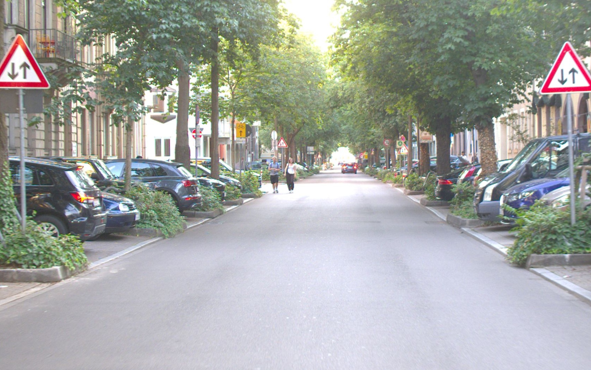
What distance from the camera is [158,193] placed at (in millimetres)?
28441

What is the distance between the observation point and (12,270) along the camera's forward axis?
16.4m

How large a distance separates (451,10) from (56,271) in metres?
16.0

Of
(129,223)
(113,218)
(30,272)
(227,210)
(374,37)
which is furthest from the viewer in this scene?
(374,37)

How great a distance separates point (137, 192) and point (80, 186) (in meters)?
6.01

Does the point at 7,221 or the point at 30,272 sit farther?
the point at 7,221

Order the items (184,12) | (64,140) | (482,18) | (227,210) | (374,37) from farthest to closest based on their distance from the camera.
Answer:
(374,37), (64,140), (227,210), (482,18), (184,12)

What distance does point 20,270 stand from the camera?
1625cm

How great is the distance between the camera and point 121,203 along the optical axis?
77.7 ft

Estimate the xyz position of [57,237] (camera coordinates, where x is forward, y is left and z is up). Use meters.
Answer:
(17.17, 3.37, -0.74)

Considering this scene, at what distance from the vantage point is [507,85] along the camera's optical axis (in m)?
29.8

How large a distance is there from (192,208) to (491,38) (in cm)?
910

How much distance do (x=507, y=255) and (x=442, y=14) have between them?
10038 mm

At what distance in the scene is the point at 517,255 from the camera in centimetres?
1905

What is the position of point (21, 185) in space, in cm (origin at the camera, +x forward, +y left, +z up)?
(1742, 394, -1)

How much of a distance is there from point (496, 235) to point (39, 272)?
38.5ft

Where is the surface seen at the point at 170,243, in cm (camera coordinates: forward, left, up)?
(2441, 252, -116)

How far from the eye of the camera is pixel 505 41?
30.4m

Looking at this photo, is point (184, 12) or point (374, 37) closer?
point (184, 12)

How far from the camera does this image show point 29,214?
1795cm

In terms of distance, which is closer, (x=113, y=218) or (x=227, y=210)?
(x=113, y=218)

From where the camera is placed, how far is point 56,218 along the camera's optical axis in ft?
66.0

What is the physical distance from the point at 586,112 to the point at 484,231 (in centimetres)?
2417
